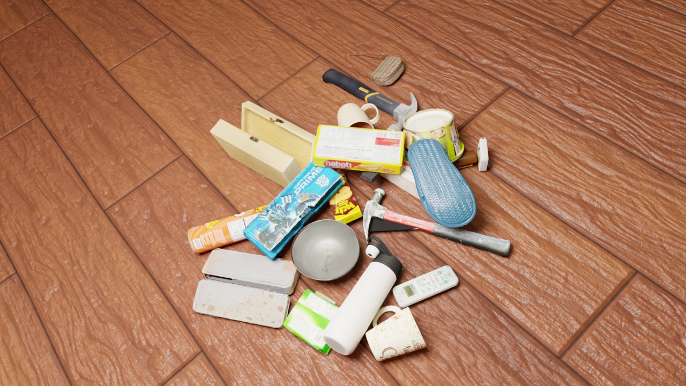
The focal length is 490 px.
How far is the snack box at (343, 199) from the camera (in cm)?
116.2
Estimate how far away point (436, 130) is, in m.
1.105
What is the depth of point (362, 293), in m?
0.956
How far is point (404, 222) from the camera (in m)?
1.064
